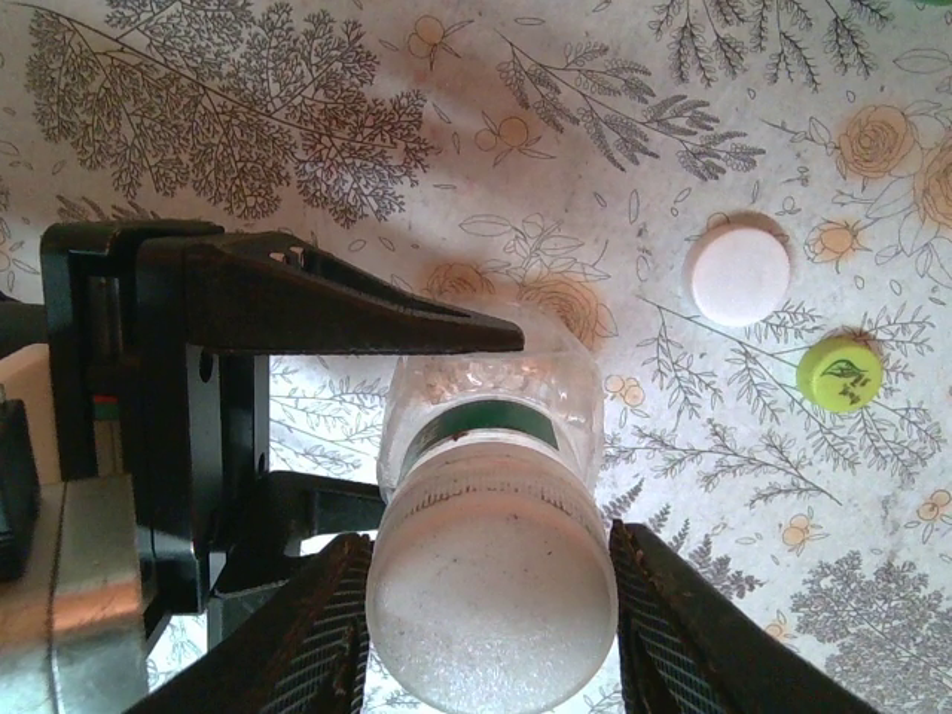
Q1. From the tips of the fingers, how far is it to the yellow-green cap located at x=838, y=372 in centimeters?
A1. 20.1

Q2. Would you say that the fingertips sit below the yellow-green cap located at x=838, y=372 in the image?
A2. yes

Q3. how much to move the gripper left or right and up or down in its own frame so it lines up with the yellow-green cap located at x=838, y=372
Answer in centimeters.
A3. right by 14.4, down by 3.7

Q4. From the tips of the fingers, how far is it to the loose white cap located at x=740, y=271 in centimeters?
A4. 17.6

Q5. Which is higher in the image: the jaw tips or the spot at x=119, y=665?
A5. the jaw tips

